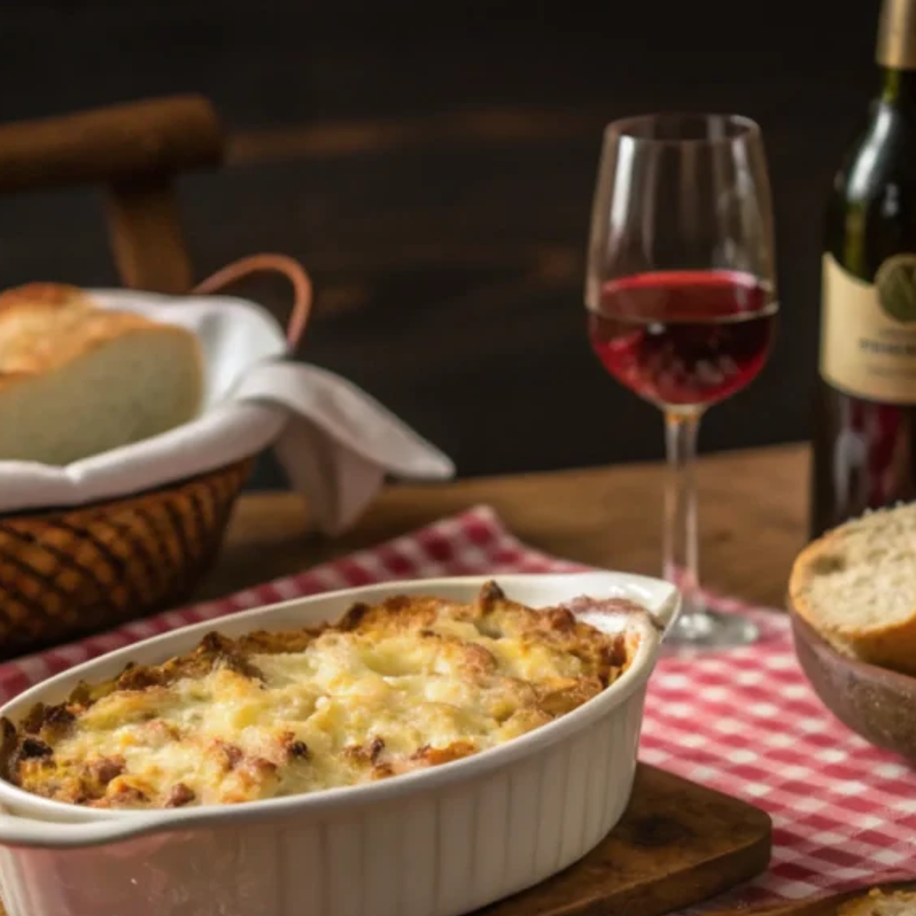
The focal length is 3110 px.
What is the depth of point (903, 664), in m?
1.18
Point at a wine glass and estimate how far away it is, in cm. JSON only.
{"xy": [684, 301], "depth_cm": 132.5}
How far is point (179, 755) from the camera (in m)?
1.04
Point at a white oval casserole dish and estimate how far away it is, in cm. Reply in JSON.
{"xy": [308, 836], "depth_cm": 100.9}
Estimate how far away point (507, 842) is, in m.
1.06
